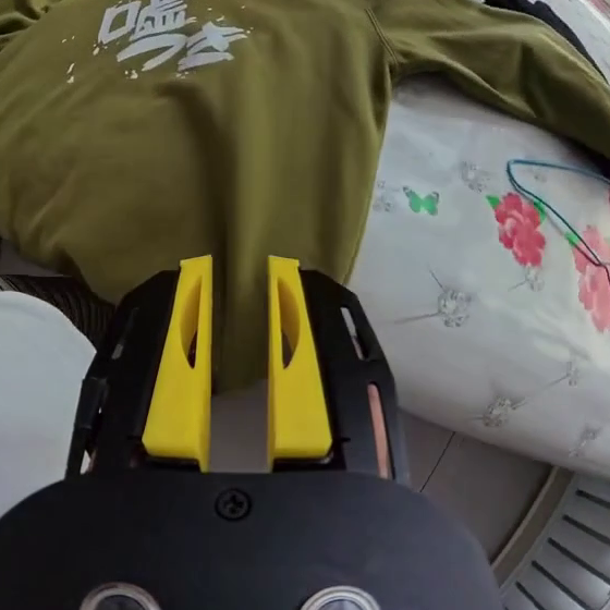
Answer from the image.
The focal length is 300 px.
Tell me how far into the scene the point at x=482, y=301 sits, measured from the camera.
Answer:
26.9 centimeters
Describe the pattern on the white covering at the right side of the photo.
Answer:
It has pink flowers with green leaves, a green butterfly and grey floral line drawings.
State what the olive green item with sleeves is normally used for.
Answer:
It is normally worn on the upper body as clothing.
Is the camera more than 16 centimeters away from the bean green long sleeve at x=187, y=126? Yes or no?
Answer:
yes
So which is further, point x=191, y=495 or point x=395, y=146?
Answer:
point x=395, y=146
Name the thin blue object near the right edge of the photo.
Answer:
A blue cord or wire-like loop
